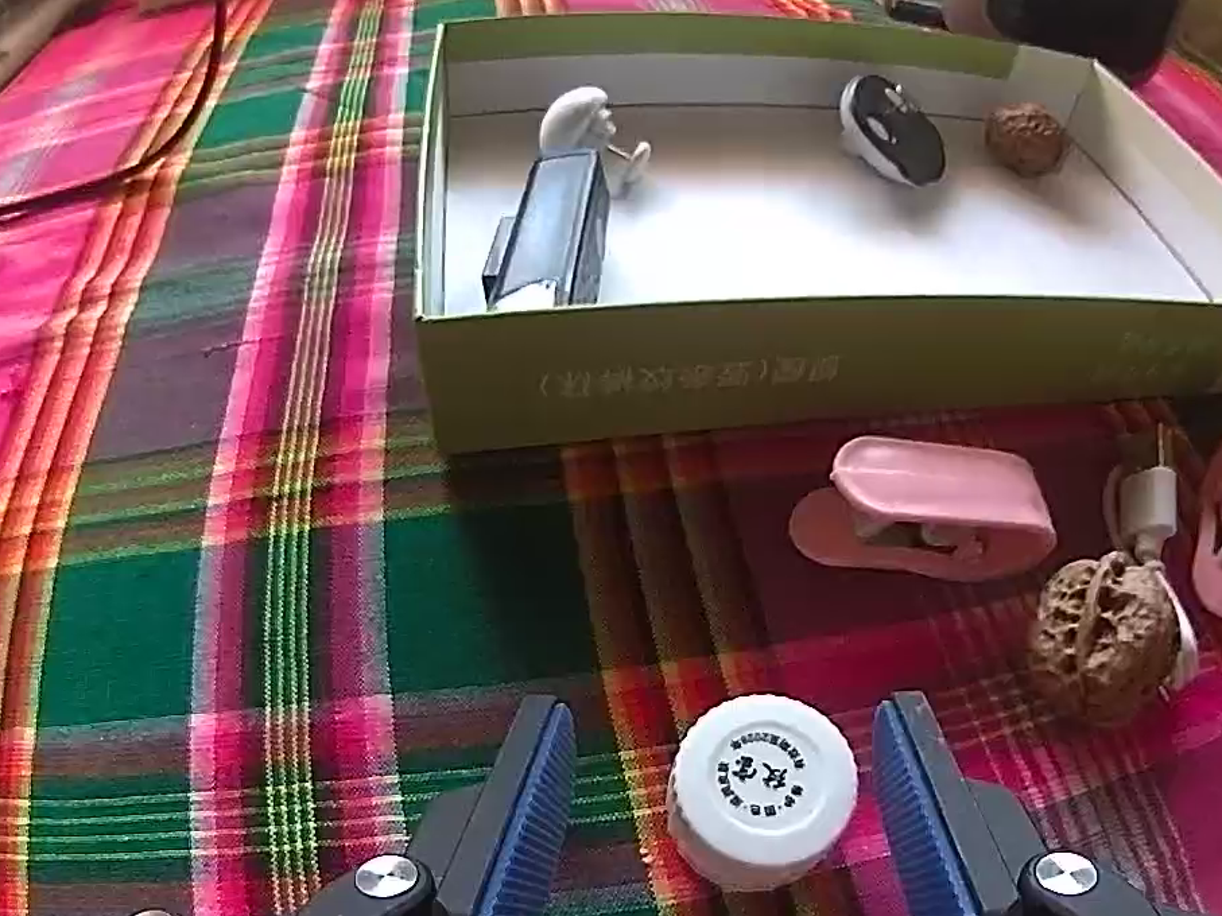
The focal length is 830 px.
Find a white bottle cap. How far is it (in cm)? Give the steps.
Location: (763, 791)
Opposite edges: (670, 782), (856, 807)
Apparent size = √((856 − 670)² + (807 − 782)²) = 188 px
Real size ≈ 2.7 cm
Depth = focal length × real size / apparent size = 830 × 2.7 / 188 = 11.9 cm
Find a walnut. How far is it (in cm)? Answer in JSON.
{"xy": [1106, 627], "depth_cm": 13.3}
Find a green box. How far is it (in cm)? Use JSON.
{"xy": [830, 377], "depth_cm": 16.7}
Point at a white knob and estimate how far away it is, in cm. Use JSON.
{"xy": [588, 128], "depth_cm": 20.7}
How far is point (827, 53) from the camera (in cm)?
25.0
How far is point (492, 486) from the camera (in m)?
0.160
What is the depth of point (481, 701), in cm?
13.4
